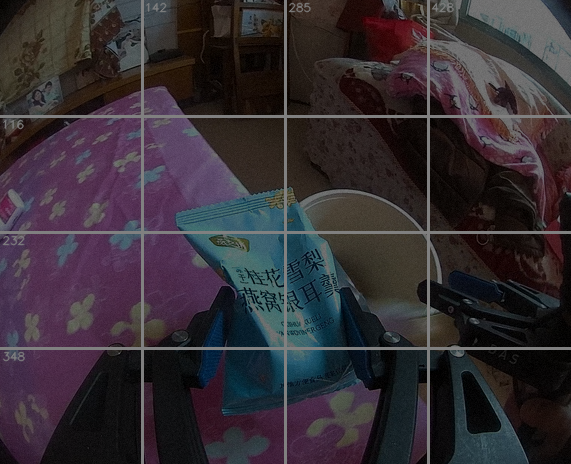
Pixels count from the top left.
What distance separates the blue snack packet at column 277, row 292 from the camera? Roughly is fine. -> about 106 mm
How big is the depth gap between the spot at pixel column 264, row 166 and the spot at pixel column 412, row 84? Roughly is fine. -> about 599 mm
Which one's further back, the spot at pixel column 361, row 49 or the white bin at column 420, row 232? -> the spot at pixel column 361, row 49
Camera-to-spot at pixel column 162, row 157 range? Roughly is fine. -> about 280 mm
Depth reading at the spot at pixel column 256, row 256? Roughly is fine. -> about 119 mm
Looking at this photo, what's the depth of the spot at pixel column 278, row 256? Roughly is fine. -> about 120 mm
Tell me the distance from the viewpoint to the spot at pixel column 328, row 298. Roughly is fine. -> about 103 mm
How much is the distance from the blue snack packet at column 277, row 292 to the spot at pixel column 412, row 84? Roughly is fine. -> about 560 mm
